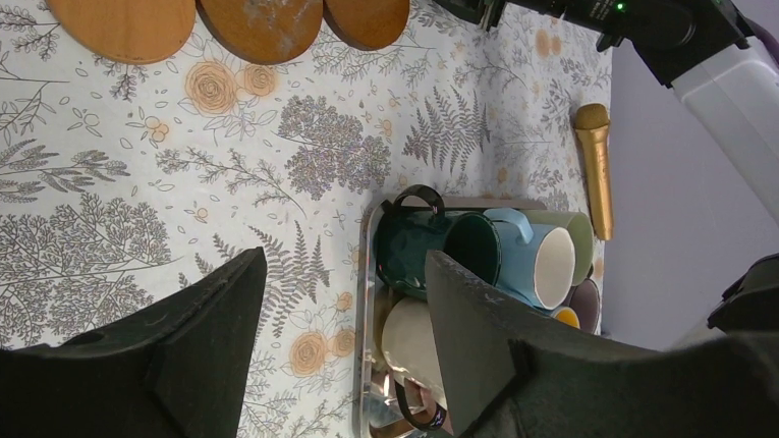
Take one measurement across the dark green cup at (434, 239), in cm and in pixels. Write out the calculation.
Physical size ≈ 11.5 cm
Opposite edges: (375, 249), (496, 229)
Size in pixels = √((496 - 375)² + (249 - 229)²) = 123 px
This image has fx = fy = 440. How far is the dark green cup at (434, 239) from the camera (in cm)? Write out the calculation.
Depth = focal length · physical size / size in pixels = 440 · 11.5 / 123 = 41.1 cm
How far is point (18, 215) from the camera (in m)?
0.255
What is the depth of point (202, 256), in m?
0.325
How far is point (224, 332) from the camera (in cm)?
10.2
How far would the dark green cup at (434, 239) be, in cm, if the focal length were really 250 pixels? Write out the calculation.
Depth = focal length · physical size / size in pixels = 250 · 11.5 / 123 = 23.4 cm
